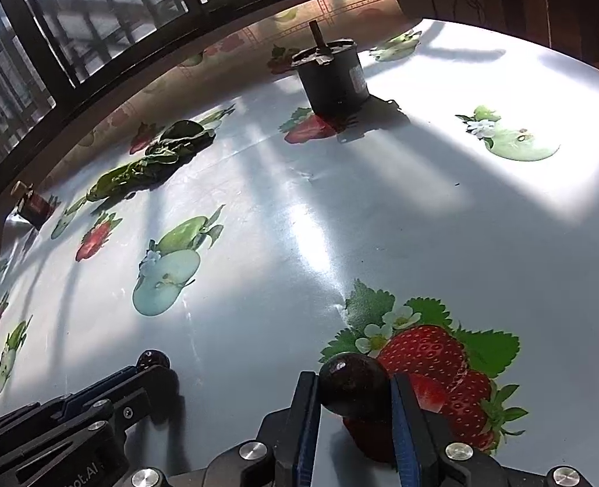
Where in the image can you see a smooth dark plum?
[354,385]

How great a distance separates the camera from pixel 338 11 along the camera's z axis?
484 millimetres

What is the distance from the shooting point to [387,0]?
0.47 meters

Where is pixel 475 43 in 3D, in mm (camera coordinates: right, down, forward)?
(158, -199, 275)

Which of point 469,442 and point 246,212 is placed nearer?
point 469,442

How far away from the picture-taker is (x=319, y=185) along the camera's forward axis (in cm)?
23.9

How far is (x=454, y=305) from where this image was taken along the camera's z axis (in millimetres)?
138

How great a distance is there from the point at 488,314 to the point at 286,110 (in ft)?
1.01

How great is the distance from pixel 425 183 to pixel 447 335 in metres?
0.10

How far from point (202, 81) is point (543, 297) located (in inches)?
22.45

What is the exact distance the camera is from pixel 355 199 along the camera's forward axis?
214mm

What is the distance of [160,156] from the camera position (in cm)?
37.4

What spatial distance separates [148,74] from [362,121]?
1.09 meters

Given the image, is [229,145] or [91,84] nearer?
[229,145]

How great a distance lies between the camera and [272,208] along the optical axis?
0.24 metres

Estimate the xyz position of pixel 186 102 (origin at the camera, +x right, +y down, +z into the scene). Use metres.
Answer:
(-0.193, -0.238, 0.546)

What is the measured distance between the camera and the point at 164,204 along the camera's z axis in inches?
12.79

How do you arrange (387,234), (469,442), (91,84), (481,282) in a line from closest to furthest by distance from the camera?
(469,442)
(481,282)
(387,234)
(91,84)
